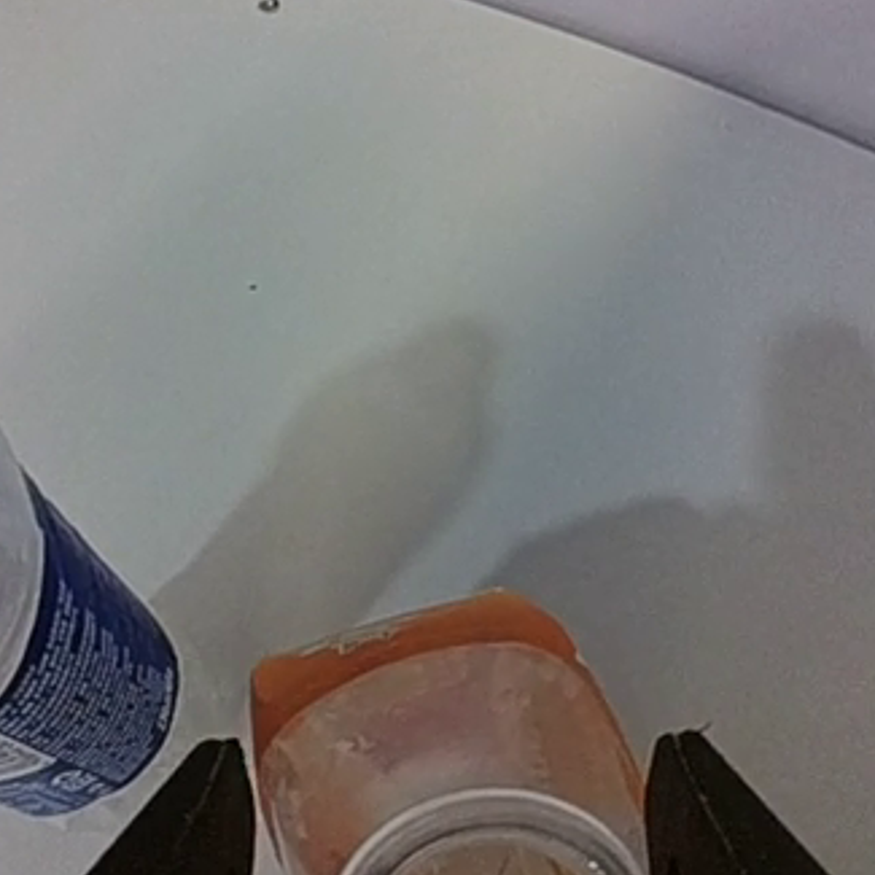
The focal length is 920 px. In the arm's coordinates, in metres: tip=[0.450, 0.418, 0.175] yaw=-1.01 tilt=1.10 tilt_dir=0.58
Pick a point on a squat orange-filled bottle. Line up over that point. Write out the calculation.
Squat orange-filled bottle: at (442, 757)
Going straight down, the gripper lands at: (456, 805)
Offset right in the picture: about -0.002 m
Offset up in the picture: about 0.007 m
Picture right, in the arm's axes = (cos(yaw), sin(yaw)) = (cos(-1.01), sin(-1.01)) = (0.532, -0.847)
Picture up, in the arm's axes = (-sin(yaw), cos(yaw)) = (0.847, 0.532)
Move = offset right * picture right + offset up * picture up = -0.002 * (0.532, -0.847) + 0.007 * (0.847, 0.532) = (0.005, 0.005) m
New position = tip + move = (0.450, 0.418) + (0.005, 0.005) = (0.455, 0.423) m
Length of the move = sqrt(0.005^2 + 0.005^2) = 0.007 m
Lined up to begin with (within 0.02 m)? 0.007 < 0.02, so yes
